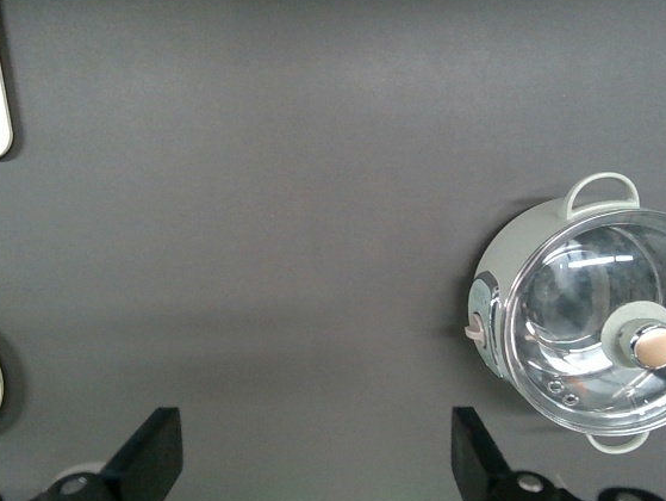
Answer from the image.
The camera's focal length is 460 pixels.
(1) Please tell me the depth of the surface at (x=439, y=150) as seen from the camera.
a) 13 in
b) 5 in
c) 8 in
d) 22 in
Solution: d
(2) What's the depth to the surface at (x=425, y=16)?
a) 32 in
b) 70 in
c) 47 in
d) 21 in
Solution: d
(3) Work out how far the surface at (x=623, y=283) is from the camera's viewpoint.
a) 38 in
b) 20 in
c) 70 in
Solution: b
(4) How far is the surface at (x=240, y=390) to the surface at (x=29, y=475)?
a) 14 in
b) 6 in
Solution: a
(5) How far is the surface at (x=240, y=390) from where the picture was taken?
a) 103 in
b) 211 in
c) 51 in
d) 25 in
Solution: d
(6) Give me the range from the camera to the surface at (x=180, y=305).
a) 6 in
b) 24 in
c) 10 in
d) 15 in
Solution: b
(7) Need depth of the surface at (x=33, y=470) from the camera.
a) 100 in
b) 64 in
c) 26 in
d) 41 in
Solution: c
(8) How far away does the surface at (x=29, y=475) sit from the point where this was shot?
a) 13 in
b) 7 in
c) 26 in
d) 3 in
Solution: c
